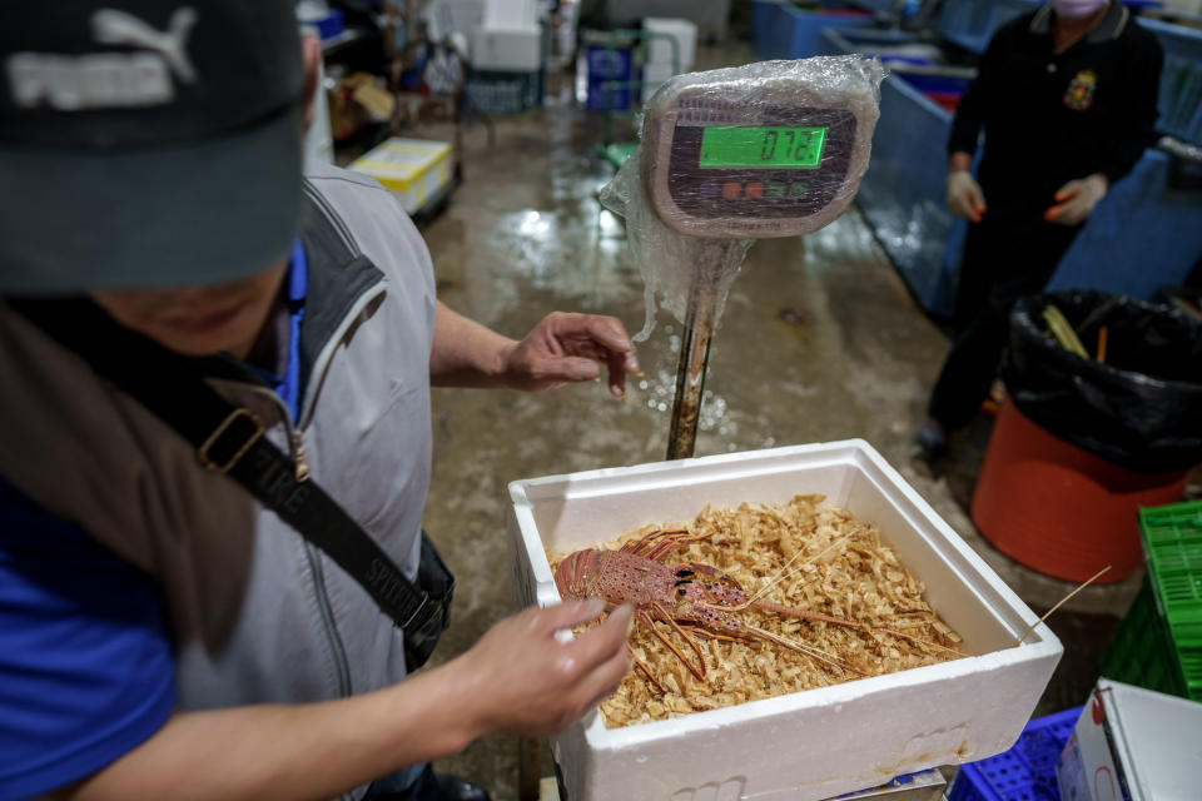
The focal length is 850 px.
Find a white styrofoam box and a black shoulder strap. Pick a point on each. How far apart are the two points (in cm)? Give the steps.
White styrofoam box: at (408, 169), depth ≈ 300.6 cm
Black shoulder strap: at (227, 442), depth ≈ 62.3 cm
Gap across the image ≈ 94.1 cm
Depth gap = 300.6 - 62.3 = 238.3 cm
Distance = √(gap across the image² + depth gap²) = √(94.1² + 238.3²) = 256.2 cm
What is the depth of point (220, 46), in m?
0.491
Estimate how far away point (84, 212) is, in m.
0.473
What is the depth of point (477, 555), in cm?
181.0
